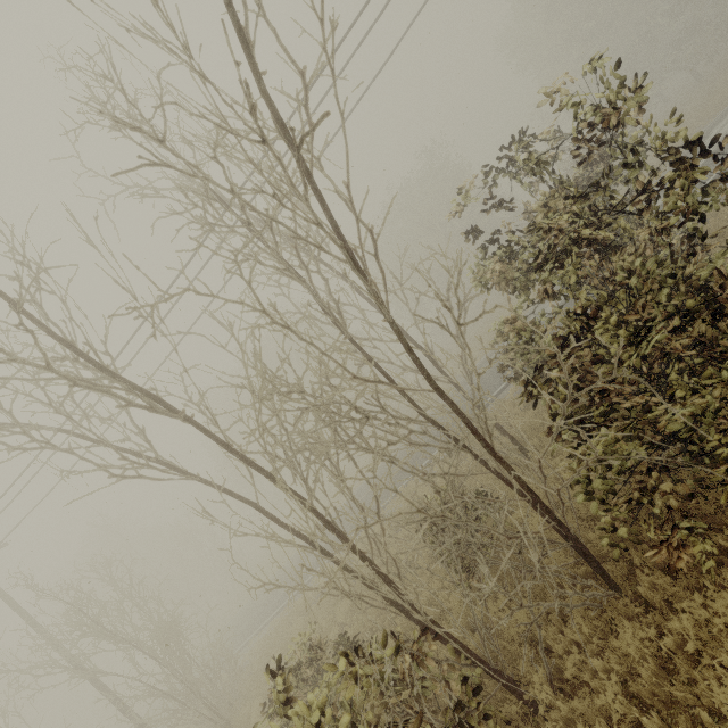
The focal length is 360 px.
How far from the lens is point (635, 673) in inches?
180

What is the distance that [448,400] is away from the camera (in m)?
4.45

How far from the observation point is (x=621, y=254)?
401 cm

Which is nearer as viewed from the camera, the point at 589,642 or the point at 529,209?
the point at 589,642

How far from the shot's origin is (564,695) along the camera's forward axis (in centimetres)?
522

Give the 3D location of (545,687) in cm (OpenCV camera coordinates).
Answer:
(250, 446, 501)

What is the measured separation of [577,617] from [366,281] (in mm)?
6037

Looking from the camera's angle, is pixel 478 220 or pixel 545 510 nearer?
pixel 545 510

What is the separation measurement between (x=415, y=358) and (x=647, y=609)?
4992 mm

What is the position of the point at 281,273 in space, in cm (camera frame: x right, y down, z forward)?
(-130, -142, 572)

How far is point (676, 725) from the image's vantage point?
13.3 feet

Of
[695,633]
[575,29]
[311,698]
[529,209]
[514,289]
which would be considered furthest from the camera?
[575,29]

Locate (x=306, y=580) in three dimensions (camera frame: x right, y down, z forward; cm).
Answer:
(-303, 1142, 1919)

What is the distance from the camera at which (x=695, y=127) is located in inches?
849

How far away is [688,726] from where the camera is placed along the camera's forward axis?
3908mm

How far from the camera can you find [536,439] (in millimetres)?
10125

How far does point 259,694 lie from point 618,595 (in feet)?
43.4

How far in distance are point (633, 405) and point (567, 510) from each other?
13.5 ft

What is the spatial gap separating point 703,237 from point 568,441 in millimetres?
3278

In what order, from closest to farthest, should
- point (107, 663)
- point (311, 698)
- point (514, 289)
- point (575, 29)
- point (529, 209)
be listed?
1. point (311, 698)
2. point (514, 289)
3. point (529, 209)
4. point (575, 29)
5. point (107, 663)

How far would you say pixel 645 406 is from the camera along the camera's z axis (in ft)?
14.6

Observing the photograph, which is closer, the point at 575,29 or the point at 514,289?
the point at 514,289

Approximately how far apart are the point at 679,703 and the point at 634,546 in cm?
176
